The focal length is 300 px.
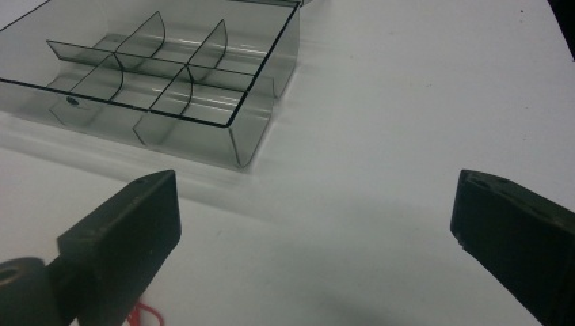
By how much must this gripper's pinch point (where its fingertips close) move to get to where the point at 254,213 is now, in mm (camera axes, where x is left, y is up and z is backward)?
(26, -21, -46)

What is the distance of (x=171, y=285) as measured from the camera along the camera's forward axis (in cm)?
13.7

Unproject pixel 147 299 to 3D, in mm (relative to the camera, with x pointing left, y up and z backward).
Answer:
(64, -63, -134)

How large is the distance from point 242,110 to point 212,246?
0.07 metres

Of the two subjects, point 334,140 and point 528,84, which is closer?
point 334,140

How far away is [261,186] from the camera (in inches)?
6.61

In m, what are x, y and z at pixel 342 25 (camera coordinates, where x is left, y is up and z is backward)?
(-0.050, 0.124, -0.265)

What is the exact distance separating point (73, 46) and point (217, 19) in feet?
0.35

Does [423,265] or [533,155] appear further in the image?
[533,155]

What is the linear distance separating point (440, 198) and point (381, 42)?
0.489ft

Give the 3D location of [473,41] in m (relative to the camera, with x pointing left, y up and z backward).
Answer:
(-0.156, 0.101, -0.244)

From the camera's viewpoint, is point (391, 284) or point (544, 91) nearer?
point (391, 284)

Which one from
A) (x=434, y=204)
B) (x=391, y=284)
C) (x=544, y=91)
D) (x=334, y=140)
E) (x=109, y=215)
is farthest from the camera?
(x=544, y=91)

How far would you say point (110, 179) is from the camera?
17.4 centimetres

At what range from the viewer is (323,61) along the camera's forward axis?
0.23 m

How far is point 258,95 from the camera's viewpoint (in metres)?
0.16

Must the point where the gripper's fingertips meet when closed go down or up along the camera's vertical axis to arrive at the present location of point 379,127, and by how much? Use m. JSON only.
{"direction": "up", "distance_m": 0.030}

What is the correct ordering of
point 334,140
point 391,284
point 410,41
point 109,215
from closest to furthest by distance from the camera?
1. point 109,215
2. point 391,284
3. point 334,140
4. point 410,41

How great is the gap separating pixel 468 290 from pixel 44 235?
212 mm

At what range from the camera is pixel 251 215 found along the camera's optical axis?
0.16 metres

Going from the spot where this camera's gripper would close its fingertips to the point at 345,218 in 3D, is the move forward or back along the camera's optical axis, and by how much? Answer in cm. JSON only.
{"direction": "forward", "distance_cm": 4.3}

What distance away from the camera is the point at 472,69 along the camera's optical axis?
8.77 inches

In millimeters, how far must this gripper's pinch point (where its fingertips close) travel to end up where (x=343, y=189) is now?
58

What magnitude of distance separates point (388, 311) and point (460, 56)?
0.20 meters

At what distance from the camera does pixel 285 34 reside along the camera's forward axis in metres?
0.18

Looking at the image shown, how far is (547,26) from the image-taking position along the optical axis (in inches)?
9.95

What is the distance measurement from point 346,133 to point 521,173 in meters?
0.10
